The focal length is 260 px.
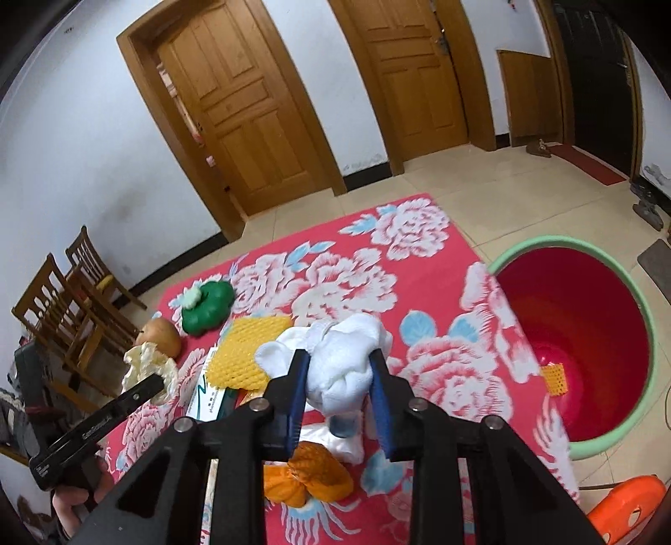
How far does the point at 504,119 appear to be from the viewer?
141.2 cm

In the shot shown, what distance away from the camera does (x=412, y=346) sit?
209 mm

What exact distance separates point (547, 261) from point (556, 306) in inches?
3.58

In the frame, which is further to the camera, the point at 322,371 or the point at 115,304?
the point at 115,304

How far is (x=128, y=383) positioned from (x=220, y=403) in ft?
0.349

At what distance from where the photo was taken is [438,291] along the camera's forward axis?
0.781ft

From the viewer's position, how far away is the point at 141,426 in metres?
0.237

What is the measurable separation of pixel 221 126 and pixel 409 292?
2018 millimetres

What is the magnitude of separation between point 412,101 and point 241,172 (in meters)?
1.470

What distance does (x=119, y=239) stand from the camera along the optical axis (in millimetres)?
1607

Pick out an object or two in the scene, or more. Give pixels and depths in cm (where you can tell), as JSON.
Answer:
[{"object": "yellow scrap", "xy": [554, 377]}, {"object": "orange wrapper", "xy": [310, 478], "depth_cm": 12.2}, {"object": "cream wad", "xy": [147, 365], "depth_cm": 19.2}, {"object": "white carton", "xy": [206, 398], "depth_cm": 21.7}, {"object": "yellow foam net", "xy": [248, 348]}]

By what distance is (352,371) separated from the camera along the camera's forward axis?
0.109 m

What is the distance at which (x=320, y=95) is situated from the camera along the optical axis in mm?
1268

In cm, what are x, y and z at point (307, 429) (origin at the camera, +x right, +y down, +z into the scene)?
(-2.0, 9.7, 16.2)

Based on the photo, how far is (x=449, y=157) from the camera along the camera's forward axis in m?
1.694

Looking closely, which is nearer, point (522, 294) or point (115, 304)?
point (522, 294)

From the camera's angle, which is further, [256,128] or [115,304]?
[115,304]

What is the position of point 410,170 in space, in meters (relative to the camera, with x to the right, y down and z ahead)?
(0.552, -0.900, 1.709)
